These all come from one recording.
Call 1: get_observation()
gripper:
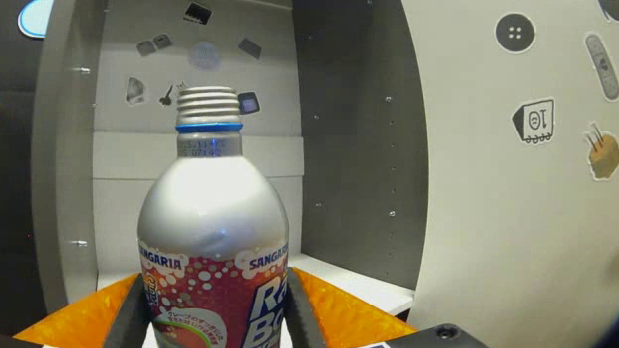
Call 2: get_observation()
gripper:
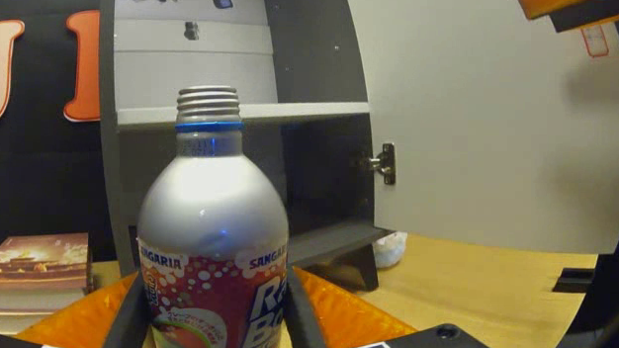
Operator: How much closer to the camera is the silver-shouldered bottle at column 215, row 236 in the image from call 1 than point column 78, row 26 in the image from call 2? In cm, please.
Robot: 38.9 centimetres
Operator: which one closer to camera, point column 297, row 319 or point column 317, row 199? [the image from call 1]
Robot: point column 297, row 319
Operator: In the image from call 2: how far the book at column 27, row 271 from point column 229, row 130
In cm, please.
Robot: 39.3 centimetres
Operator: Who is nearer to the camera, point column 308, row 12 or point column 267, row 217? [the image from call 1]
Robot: point column 267, row 217
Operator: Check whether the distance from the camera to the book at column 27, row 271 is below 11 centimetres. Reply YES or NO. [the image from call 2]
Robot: NO
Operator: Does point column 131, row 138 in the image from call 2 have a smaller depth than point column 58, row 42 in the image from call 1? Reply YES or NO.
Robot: NO
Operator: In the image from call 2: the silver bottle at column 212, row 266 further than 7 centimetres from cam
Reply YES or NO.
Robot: YES
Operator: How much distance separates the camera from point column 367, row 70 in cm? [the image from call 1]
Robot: 41.2 centimetres
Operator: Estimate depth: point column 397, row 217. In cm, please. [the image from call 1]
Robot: 38.4 centimetres
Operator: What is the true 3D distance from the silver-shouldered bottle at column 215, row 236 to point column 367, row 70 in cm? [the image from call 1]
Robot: 37.8 centimetres
